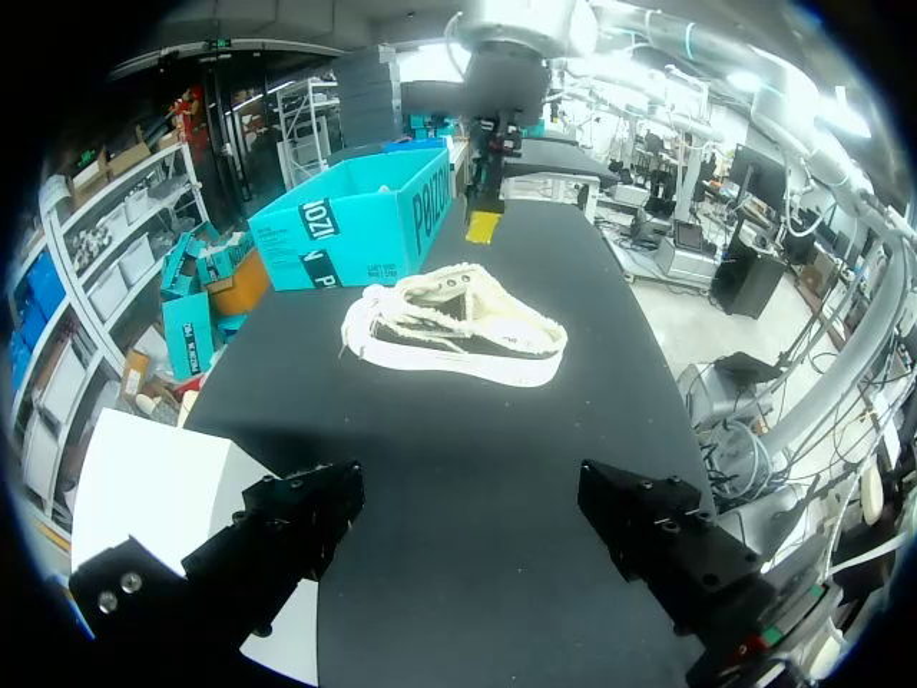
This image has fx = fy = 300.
Ranking the shoe and the teal shoebox seen at column 358, row 225 by depth, the farther comes out as the teal shoebox.
The physical width of the shoe comes out to 11.8 cm.
A straight line from the shoe seen at column 456, row 300 to the teal shoebox seen at column 358, row 225 would be 20.0 cm long.
